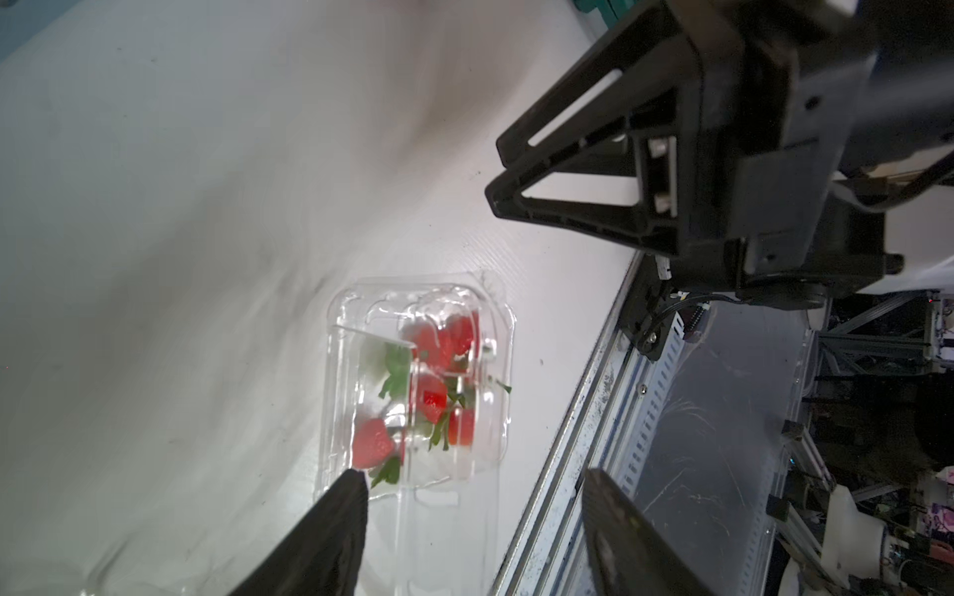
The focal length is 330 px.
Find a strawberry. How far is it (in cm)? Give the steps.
Pixel: (372, 445)
Opposite edges: (360, 427), (378, 465)
Size in the image = sqrt((378 - 360)**2 + (465 - 427)**2) = 42 px
Physical size ~ 2.4 cm
Depth = focal length * physical size / size in the image = 330 * 2.4 / 42 = 18.9 cm
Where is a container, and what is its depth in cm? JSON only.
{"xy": [419, 334], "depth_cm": 20.6}
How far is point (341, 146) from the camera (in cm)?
18.0
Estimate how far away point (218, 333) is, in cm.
15.2
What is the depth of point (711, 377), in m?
0.420
